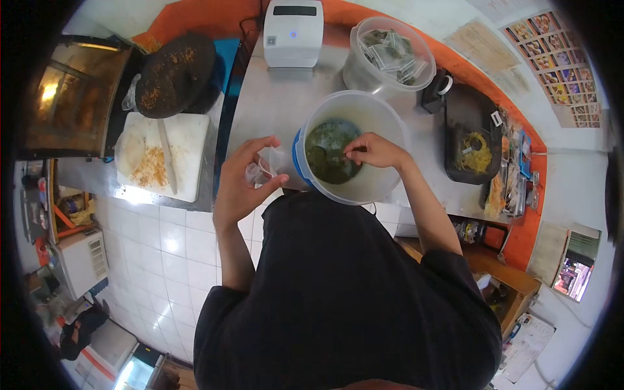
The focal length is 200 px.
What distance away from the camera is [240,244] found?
1.161ft

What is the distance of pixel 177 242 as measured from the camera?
1.365 metres

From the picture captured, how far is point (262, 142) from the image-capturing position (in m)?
0.282

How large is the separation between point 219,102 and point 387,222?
1485 millimetres

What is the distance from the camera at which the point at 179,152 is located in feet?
1.784

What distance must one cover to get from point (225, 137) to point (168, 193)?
0.946 ft

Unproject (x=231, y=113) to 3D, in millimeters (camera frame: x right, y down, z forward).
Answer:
(-286, -272, 572)

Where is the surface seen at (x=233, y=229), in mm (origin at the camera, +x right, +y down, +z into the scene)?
(-146, 58, 319)

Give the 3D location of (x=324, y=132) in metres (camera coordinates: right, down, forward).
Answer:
(0.019, -0.202, 0.614)

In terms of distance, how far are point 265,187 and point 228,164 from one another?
0.227 ft

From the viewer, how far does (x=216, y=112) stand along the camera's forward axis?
56.7 centimetres

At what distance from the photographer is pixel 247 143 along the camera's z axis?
27.9 centimetres

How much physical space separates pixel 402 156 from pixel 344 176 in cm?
27.6

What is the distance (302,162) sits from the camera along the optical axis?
1.346ft

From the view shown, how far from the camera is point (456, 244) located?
33.1 cm

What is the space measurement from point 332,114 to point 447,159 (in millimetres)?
539

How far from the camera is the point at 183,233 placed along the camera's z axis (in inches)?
54.51
